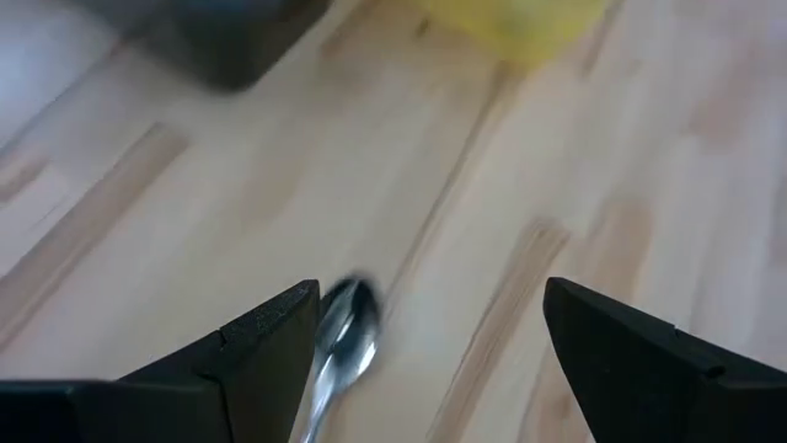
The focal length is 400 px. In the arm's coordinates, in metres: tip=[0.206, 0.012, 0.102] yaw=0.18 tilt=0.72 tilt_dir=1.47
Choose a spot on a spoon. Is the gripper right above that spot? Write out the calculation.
Spoon: at (341, 348)
Going straight down, the gripper lands at: (373, 327)
Offset right in the picture ≈ -0.015 m
Offset up in the picture ≈ -0.010 m
Picture right, in the arm's axes = (cos(yaw), sin(yaw)) = (cos(0.18), sin(0.18)) = (0.984, 0.179)
Picture up, in the arm's axes = (-sin(yaw), cos(yaw)) = (-0.179, 0.984)
Move = offset right * picture right + offset up * picture up = -0.015 * (0.984, 0.179) + (-0.010) * (-0.179, 0.984) = (-0.013, -0.013) m
Goal = tip + move = (0.206, 0.012) + (-0.013, -0.013) = (0.193, -0.001) m
Length of the move = sqrt((-0.013)^2 + (-0.013)^2) = 0.018 m
Lined up (within 0.02 m)? 0.018 < 0.02, so yes
